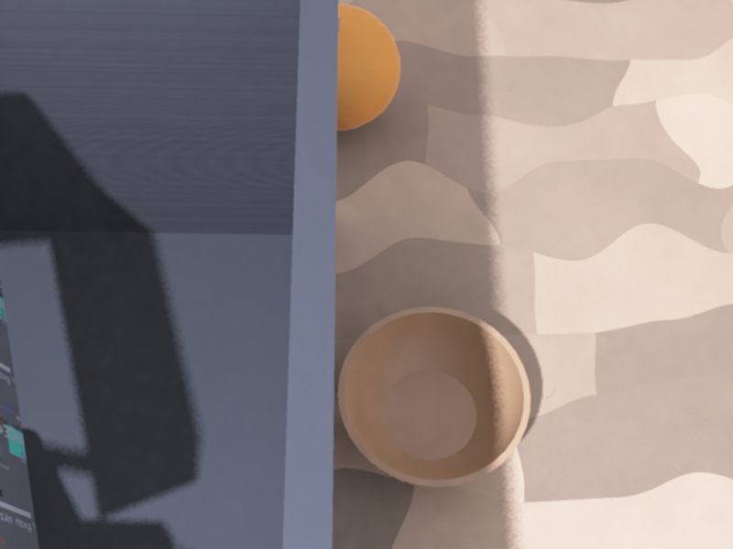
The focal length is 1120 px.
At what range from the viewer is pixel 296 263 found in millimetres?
340

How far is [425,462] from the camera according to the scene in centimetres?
53.6

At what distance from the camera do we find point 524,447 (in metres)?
0.55

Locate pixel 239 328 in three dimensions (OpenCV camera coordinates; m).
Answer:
(-0.064, 0.028, 0.568)

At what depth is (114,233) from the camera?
591 millimetres

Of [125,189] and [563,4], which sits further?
[563,4]

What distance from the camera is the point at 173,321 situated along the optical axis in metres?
0.57

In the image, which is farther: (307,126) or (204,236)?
(204,236)

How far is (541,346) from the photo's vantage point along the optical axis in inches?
22.54

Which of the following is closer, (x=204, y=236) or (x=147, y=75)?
(x=147, y=75)

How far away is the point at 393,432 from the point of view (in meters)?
0.54

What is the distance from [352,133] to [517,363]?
6.91 inches

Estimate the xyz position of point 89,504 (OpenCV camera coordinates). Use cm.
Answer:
(-13.0, 10.8, 52.3)

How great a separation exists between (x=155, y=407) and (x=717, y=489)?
0.28 m

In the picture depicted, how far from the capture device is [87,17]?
1.449ft

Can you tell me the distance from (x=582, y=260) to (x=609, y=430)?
0.314 feet

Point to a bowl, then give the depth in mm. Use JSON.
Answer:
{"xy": [433, 396], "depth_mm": 553}

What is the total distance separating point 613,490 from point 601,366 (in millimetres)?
65
